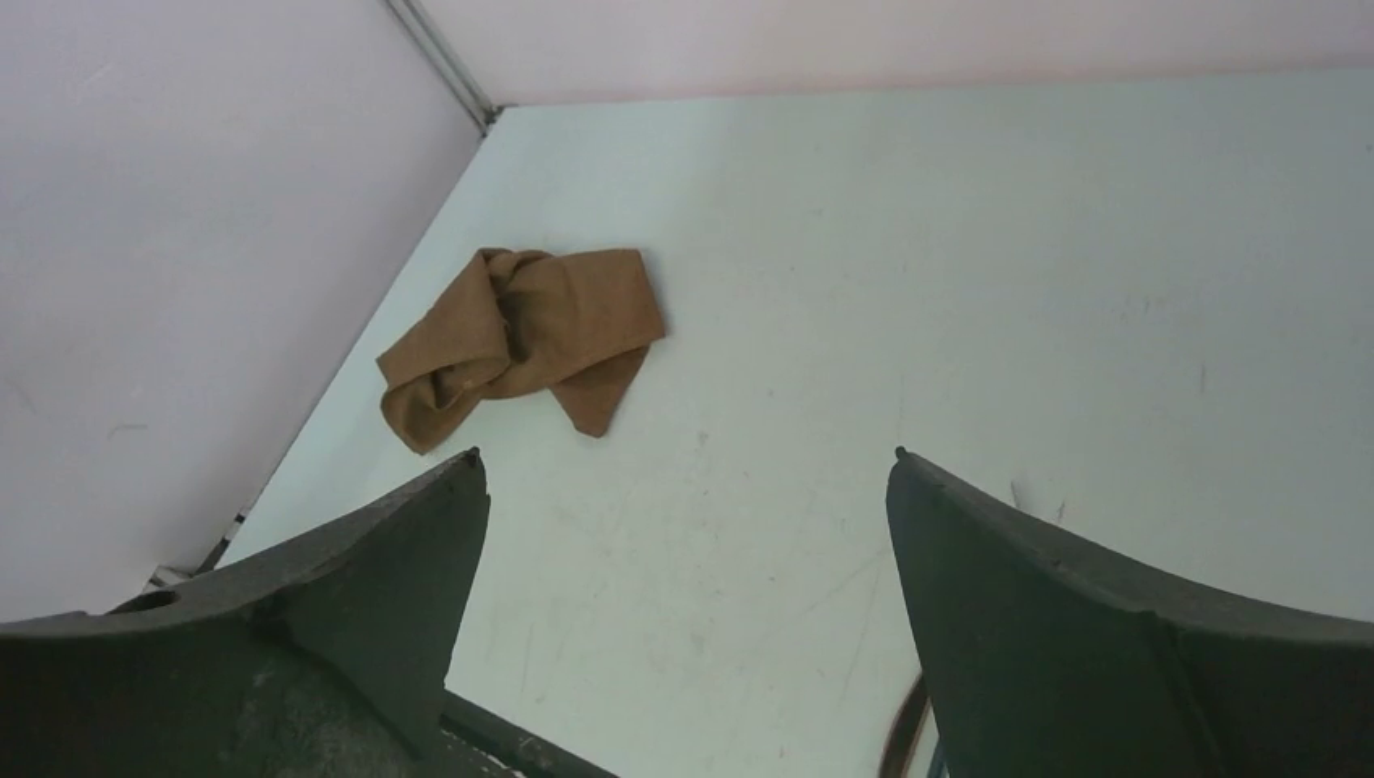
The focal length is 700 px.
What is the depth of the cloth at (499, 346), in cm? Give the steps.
Real size ~ 28.8 cm
Edge pixels: (380, 357), (664, 331)
Size in pixels = sqrt((664 - 380)**2 + (357 - 331)**2) = 285 px
Distance = focal length * real size / size in pixels = 700 * 28.8 / 285 = 70.7 cm
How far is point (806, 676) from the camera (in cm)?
48.4
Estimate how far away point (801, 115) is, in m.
0.770
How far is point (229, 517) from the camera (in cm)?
83.7
